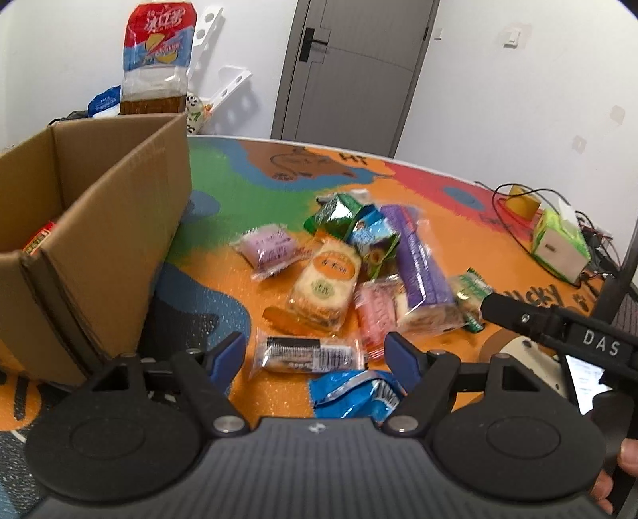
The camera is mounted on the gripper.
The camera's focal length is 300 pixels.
Prompt: Give the pixel coordinates of a blue crinkled packet. It may not be in the frame, in which case answer "none".
Response: (354, 393)

Prompt: Where in the image can you see a cardboard box? It may not be in the frame, in which case answer "none".
Response: (99, 248)

Prompt: Measured from the camera, is point (274, 352) farther than point (553, 299)? True or false?
Response: false

